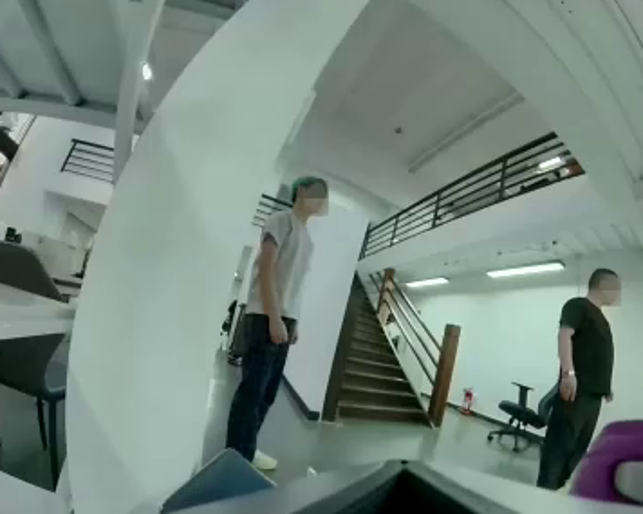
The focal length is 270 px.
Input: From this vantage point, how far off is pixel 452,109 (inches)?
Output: Approximately 177.2 in.
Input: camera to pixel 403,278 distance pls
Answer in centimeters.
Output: Looks like 495.8 cm.
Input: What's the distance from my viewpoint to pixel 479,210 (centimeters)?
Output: 292.2 cm or so.
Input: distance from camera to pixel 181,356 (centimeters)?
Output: Looks like 39.9 cm.
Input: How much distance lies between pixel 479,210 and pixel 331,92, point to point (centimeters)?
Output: Around 377.2 cm, point to point.
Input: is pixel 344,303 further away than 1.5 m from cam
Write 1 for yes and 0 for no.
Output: 1
